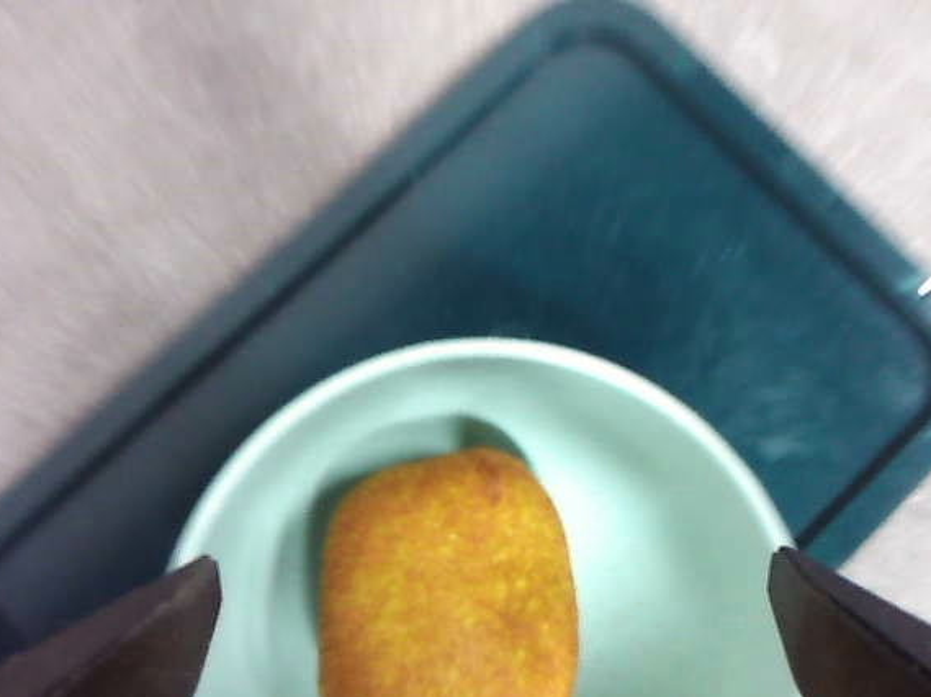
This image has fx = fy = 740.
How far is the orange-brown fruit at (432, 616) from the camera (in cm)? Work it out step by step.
Actual span ≈ 5.4 cm
Edges: (318, 616), (576, 616)
Span in pixels = 576 − 318 = 258 px
Distance from the camera = focal length × actual span ÷ span in pixels = 740 × 5.4 ÷ 258 = 15.5 cm
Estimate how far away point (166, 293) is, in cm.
20.8
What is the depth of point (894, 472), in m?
0.20
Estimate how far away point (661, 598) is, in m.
0.17
